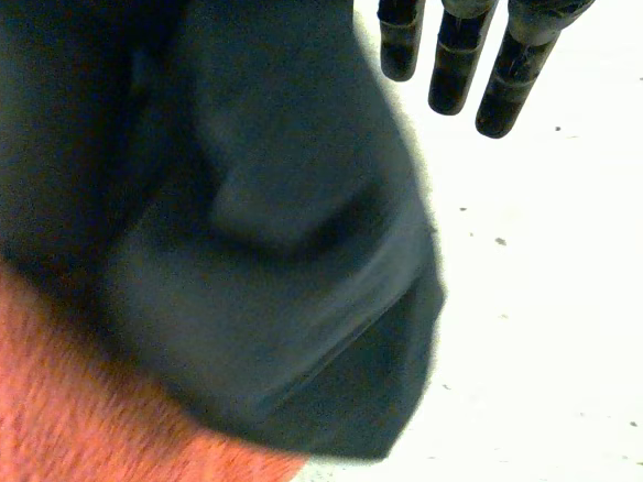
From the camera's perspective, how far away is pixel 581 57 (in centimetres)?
48.8

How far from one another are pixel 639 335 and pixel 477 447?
0.205m

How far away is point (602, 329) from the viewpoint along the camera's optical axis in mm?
458

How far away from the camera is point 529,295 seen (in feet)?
1.537

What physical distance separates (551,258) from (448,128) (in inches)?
7.12

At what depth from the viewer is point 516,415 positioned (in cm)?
45.8

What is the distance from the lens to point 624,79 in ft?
1.581

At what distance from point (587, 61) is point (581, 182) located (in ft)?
0.462

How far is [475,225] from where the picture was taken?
1.575 ft

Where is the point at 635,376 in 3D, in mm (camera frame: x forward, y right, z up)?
(451, 324, -140)

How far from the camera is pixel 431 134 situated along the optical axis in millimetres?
494

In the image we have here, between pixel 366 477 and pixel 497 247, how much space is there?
0.285m

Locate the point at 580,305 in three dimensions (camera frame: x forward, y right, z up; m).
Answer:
(0.463, 0.275, -0.068)

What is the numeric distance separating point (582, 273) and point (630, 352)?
9.2 cm

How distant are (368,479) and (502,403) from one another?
6.44 inches

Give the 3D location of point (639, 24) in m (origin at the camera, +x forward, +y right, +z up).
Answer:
(0.486, 0.358, 0.244)

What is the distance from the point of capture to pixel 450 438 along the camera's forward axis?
46.2 centimetres

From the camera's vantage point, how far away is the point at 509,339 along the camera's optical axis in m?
0.466
